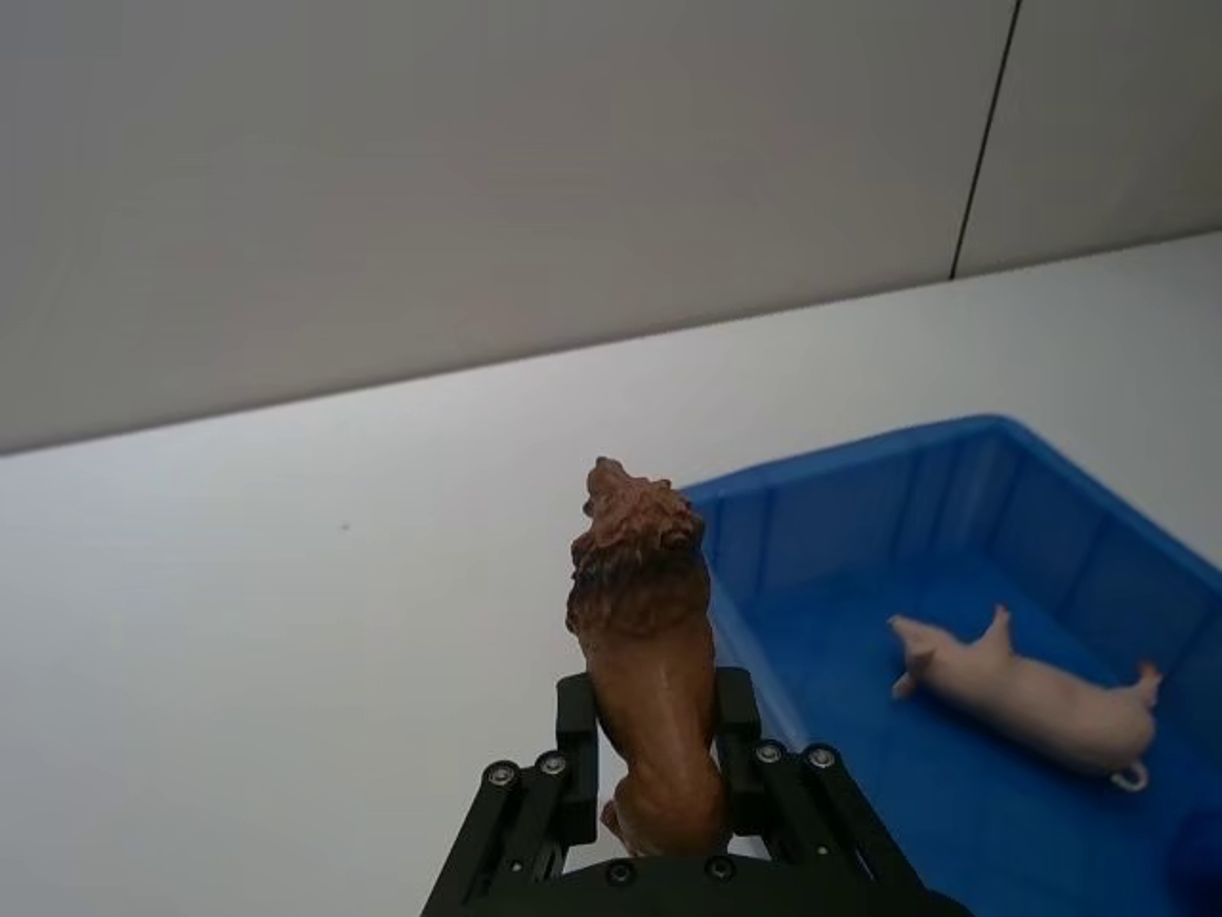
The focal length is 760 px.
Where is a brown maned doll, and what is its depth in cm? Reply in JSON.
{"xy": [640, 640], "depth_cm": 16.6}
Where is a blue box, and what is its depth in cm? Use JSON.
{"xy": [850, 493], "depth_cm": 31.7}
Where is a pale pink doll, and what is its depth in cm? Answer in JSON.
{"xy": [1032, 694], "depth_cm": 26.1}
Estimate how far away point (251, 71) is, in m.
0.379
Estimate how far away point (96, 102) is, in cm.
36.3
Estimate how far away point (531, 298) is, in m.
0.505
